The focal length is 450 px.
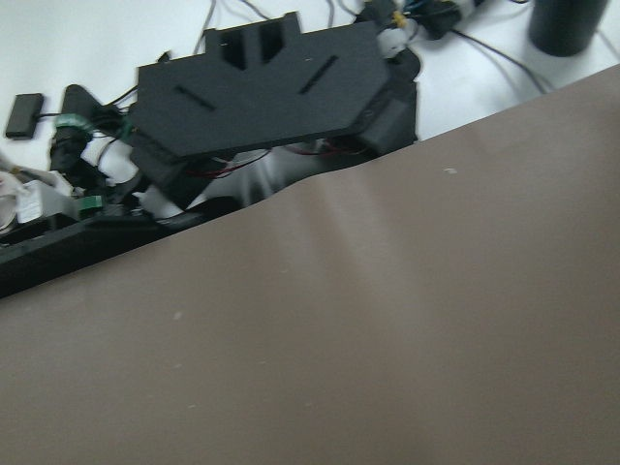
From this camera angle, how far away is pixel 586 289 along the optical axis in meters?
0.332

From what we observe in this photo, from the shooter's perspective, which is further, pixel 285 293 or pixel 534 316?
pixel 285 293

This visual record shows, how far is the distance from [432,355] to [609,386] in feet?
0.394

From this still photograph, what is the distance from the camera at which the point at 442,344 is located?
0.344 meters

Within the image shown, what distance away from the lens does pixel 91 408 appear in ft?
1.298

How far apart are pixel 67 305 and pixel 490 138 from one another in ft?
1.377

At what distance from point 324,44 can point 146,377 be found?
1.136 feet

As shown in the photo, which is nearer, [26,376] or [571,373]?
[571,373]

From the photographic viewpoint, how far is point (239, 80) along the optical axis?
0.433 m

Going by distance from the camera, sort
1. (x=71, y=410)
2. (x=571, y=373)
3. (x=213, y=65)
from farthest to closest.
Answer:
(x=213, y=65) → (x=71, y=410) → (x=571, y=373)

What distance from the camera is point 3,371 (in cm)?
42.9

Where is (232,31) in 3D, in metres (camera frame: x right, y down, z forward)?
(-0.080, -0.208, 0.460)

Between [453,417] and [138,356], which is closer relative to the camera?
[453,417]

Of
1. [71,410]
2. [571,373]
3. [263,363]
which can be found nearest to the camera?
[571,373]

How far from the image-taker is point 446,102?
522mm

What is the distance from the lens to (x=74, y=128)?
0.510m

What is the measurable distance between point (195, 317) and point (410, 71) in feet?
1.045

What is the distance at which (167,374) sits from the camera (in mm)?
389

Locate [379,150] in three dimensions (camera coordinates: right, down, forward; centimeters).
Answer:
(6.2, -7.7, 40.8)

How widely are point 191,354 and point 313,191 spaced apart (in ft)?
0.580

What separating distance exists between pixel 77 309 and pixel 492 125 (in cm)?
41.7

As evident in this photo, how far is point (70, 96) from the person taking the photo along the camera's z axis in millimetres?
521

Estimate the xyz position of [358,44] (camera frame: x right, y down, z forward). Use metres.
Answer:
(0.046, -0.180, 0.424)
